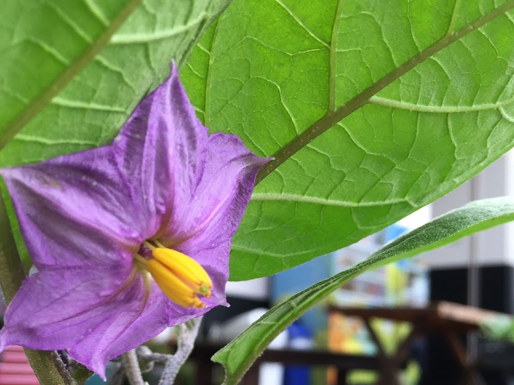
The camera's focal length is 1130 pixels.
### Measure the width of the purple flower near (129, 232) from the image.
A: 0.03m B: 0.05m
B

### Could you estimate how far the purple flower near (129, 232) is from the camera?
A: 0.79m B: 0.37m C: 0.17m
C

